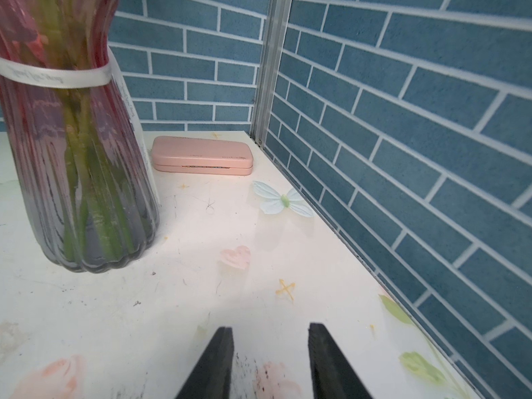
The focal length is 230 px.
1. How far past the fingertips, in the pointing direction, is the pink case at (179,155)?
Estimated 30.1 cm.
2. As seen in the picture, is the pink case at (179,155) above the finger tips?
Yes.
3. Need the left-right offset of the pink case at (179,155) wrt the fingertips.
Just about 14.2 cm left.
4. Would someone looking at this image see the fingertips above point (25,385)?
Yes.
